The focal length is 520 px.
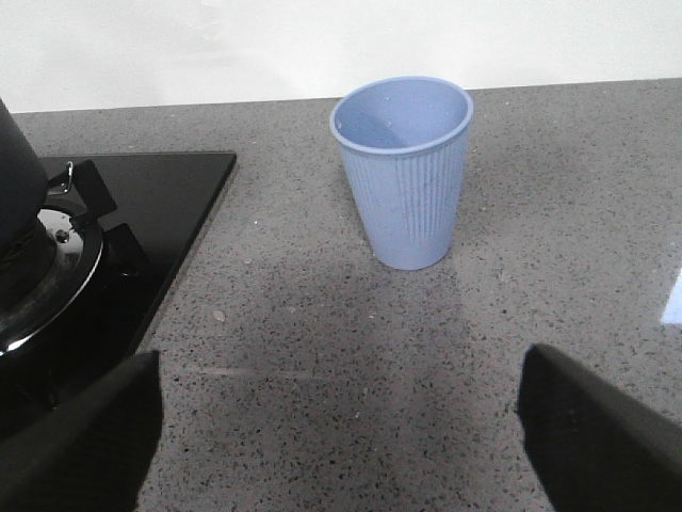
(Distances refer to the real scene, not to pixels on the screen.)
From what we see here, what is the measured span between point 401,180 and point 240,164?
0.779 feet

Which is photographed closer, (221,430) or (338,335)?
(221,430)

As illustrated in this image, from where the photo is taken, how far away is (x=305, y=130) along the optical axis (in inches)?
19.86

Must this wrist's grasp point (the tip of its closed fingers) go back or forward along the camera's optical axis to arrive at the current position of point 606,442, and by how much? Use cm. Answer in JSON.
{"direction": "back", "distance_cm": 3.8}

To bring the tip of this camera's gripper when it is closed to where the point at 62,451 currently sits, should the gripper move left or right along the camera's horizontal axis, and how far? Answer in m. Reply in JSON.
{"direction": "left", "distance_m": 0.041}

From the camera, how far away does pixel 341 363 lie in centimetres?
30.9

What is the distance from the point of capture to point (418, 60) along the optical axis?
0.518m

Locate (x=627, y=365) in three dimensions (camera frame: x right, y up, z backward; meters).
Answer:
(0.151, -0.064, -0.282)

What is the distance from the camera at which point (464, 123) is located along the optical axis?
278mm

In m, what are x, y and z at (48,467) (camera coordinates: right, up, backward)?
(-0.040, -0.030, -0.072)

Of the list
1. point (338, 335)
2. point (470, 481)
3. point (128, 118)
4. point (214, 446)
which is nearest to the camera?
point (470, 481)

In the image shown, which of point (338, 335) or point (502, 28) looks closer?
point (338, 335)

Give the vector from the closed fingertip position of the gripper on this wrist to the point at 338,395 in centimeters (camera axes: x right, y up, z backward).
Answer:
(-0.4, -5.3, -17.7)

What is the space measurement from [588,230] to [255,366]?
238 mm

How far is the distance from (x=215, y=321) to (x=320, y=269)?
0.079 metres

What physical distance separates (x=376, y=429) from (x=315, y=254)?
14.2 centimetres

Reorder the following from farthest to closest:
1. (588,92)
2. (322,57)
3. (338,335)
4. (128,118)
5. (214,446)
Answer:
1. (128,118)
2. (322,57)
3. (588,92)
4. (338,335)
5. (214,446)

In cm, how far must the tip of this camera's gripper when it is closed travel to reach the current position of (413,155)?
17.5

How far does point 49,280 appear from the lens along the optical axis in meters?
0.375

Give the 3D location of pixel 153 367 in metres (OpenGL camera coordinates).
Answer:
(-0.039, -0.025, -0.107)

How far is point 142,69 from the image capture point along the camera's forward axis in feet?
1.851

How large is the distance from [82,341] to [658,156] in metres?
0.434

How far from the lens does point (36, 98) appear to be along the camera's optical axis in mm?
609

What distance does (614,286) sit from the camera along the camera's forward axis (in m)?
0.320

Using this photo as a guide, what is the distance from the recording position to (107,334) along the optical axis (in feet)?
1.128

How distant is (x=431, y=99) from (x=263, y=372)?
0.195m

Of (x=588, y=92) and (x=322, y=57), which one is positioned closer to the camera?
(x=588, y=92)
